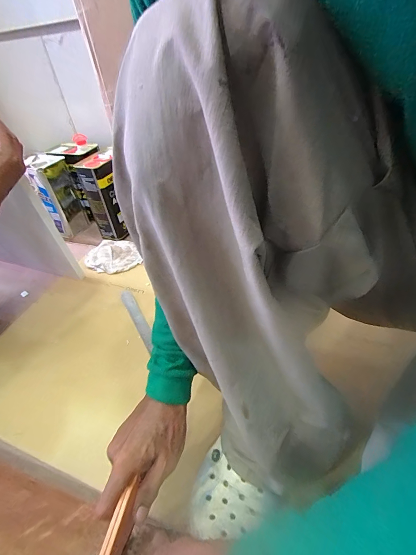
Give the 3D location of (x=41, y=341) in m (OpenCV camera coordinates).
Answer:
(-0.382, 0.146, 0.669)

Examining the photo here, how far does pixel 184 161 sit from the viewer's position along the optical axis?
158 millimetres

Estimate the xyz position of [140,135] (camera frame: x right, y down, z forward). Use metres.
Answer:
(-0.037, -0.079, 0.159)

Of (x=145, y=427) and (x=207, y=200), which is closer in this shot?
(x=207, y=200)

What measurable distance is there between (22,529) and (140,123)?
1.552 feet

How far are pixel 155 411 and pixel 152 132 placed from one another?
33.0 centimetres

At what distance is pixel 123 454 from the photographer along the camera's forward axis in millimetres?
341

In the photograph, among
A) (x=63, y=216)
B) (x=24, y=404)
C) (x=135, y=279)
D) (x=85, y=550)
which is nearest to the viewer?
(x=85, y=550)

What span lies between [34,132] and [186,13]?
1.566 metres

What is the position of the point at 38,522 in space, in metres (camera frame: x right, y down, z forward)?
(-0.210, 0.303, 0.365)

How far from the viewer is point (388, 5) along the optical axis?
0.113 metres

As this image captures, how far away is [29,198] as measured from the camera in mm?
645

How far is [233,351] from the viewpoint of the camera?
0.240 metres

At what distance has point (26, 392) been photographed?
57.2cm

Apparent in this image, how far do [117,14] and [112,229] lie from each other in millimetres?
538

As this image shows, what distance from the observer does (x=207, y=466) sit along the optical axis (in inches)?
16.51

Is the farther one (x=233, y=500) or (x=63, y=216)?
(x=63, y=216)

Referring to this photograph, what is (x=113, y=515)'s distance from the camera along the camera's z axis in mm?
325

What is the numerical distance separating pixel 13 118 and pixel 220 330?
1.476 meters

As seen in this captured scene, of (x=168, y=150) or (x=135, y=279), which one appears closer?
(x=168, y=150)

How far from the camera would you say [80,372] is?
610 millimetres

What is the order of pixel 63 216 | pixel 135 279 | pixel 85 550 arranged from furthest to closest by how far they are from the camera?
pixel 63 216, pixel 135 279, pixel 85 550

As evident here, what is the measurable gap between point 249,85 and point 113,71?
543 millimetres
